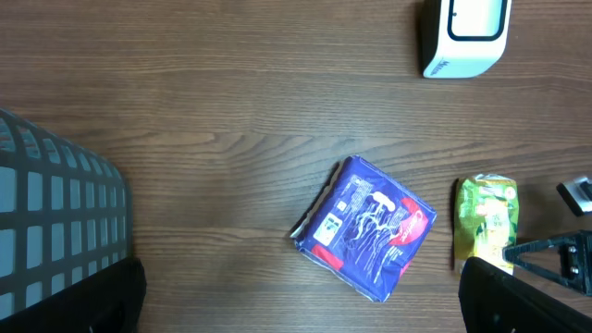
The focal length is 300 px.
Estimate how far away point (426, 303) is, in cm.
39.4
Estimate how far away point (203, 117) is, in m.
0.403
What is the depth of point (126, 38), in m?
0.408
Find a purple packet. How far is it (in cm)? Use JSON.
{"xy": [363, 230], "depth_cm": 33.7}
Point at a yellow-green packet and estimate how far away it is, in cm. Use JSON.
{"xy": [486, 204], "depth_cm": 37.4}
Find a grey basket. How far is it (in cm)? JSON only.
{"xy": [65, 189], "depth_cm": 23.1}
